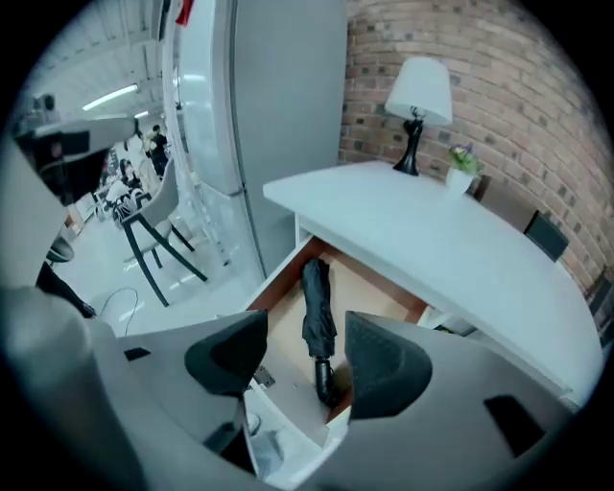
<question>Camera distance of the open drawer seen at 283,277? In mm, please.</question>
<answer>~340mm</answer>
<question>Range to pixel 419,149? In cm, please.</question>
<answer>~42.5cm</answer>
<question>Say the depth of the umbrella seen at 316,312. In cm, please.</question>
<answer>~30.2cm</answer>
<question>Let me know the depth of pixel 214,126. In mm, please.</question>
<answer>~255mm</answer>
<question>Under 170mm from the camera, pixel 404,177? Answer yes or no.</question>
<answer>No</answer>
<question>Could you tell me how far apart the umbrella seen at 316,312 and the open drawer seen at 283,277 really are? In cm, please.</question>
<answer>~11.0cm</answer>
